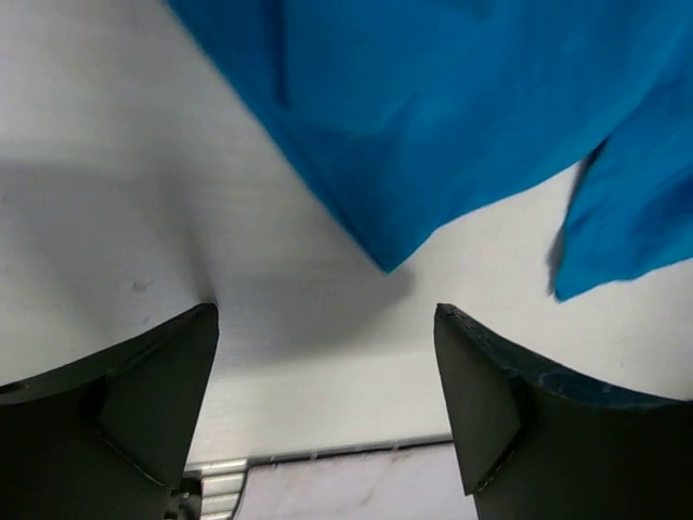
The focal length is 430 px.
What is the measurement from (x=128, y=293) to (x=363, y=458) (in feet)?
0.61

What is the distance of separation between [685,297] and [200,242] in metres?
0.25

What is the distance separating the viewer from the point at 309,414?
213 mm

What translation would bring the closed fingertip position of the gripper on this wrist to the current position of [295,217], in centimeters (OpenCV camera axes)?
(-0.8, -3.1, -2.0)

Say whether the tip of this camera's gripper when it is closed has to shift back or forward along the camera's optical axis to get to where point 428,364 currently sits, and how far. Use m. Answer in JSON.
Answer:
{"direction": "forward", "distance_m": 0.057}

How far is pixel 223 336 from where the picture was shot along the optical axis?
159 millimetres

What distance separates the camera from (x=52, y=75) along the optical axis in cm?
9.0

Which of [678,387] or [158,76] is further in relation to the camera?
[678,387]

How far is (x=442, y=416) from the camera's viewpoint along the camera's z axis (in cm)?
25.1

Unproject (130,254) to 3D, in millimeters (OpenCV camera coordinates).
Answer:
(-61, -3, 125)

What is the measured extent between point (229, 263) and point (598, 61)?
0.12 m

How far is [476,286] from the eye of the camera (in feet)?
0.57

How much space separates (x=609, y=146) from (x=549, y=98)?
0.04m

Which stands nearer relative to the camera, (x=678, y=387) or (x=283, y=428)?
(x=283, y=428)

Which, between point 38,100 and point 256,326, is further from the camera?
point 256,326

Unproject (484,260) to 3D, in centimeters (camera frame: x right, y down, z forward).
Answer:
(5.6, -0.1, 16.4)

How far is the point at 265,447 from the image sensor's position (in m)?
0.23

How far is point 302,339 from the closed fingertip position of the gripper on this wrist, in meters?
0.03

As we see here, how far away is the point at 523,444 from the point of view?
74 mm

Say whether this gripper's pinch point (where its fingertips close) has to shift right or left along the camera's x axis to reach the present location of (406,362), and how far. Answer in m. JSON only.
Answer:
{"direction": "right", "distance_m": 0.038}

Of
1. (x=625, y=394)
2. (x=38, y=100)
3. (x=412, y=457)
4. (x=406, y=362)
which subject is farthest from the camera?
(x=412, y=457)

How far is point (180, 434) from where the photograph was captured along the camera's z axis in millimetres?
117

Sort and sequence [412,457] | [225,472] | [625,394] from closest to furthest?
[625,394], [225,472], [412,457]

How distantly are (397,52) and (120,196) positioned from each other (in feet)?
0.26

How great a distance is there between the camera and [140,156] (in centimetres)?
10.6

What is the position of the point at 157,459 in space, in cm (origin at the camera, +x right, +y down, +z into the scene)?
(-4.4, 4.8, 10.2)

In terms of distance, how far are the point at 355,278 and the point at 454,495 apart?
0.29m
